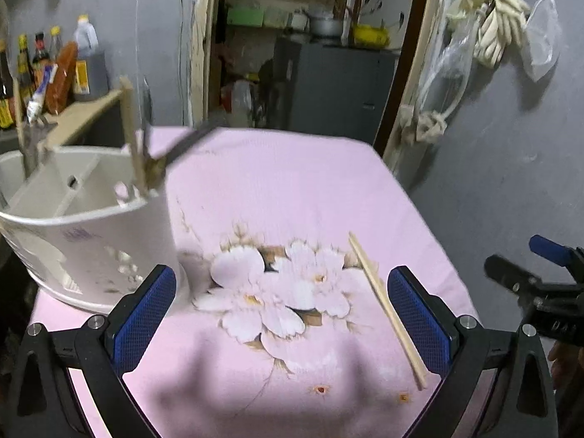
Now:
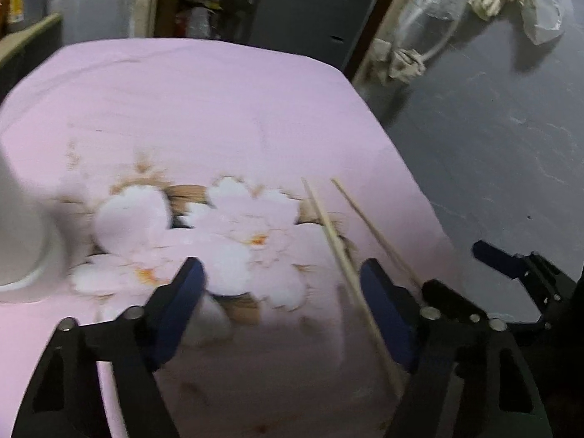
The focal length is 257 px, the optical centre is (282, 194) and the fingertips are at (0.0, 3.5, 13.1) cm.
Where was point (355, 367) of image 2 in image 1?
[385, 353]
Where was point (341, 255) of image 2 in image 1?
[375, 285]
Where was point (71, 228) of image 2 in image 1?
[194, 272]
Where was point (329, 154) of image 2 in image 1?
[365, 221]
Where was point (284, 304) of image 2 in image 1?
[336, 314]
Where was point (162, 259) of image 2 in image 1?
[260, 290]
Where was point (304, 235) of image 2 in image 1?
[348, 275]
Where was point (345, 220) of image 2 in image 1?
[377, 264]
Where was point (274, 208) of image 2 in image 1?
[328, 259]
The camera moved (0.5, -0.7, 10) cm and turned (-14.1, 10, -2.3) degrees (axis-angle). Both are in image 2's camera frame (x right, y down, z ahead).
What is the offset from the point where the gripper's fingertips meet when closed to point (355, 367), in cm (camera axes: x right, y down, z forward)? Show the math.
Same point in image 1: (385, 353)
Lens distortion: too large to triangulate
Depth ~ 11.8 cm
Right of the camera ~ 4.2 cm
Down from the camera ~ 9.9 cm
Offset = (right, down, depth) - fingertips = (4.2, 9.9, 11.8) - (0.0, 3.5, 13.1) = (4.2, 6.4, -1.3) cm
Would closing now pinch that exact spot? no
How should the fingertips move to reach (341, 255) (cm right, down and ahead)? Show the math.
Same point in image 1: (375, 285)
Lens distortion: too large to triangulate
Depth ~ 16.9 cm
Right of the camera ~ 4.0 cm
Down from the camera ~ 4.2 cm
Offset = (right, down, depth) - fingertips = (4.0, 4.2, 16.9) - (0.0, 3.5, 13.1) = (4.0, 0.7, 3.8) cm
Would closing now pinch that exact spot? no
